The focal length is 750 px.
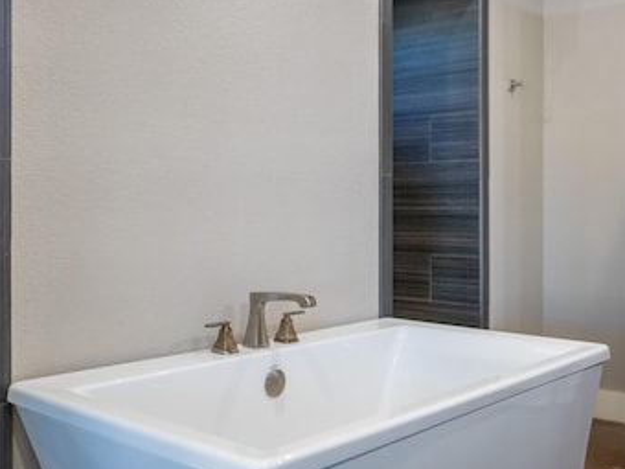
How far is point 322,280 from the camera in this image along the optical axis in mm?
2666

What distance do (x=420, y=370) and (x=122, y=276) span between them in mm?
1057

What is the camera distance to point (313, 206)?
2.62 meters

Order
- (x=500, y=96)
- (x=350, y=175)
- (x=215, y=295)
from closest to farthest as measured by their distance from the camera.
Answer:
(x=215, y=295) < (x=350, y=175) < (x=500, y=96)

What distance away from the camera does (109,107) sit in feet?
6.55

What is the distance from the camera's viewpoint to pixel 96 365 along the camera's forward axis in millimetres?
1982

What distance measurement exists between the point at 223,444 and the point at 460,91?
2.49 m

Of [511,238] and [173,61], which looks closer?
[173,61]

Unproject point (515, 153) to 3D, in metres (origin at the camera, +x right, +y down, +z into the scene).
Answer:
(1.01, -0.40, 3.70)

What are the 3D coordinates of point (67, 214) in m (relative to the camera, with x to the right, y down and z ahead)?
(-0.62, -0.05, 1.91)

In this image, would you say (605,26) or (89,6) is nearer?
(89,6)

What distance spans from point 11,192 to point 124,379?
0.52 meters

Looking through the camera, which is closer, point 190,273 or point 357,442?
point 357,442

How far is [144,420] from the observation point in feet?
4.81

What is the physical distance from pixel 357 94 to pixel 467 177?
34.2 inches

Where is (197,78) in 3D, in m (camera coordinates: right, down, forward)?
(-0.34, -0.46, 2.22)

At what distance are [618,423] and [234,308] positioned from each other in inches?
91.2

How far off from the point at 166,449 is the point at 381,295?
5.41ft

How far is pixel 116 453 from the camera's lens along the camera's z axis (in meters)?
1.49

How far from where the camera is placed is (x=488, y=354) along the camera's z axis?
7.76 feet

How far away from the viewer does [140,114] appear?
2.07 meters

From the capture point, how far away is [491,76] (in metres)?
3.50

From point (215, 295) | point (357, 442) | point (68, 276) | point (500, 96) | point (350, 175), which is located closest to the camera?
point (357, 442)
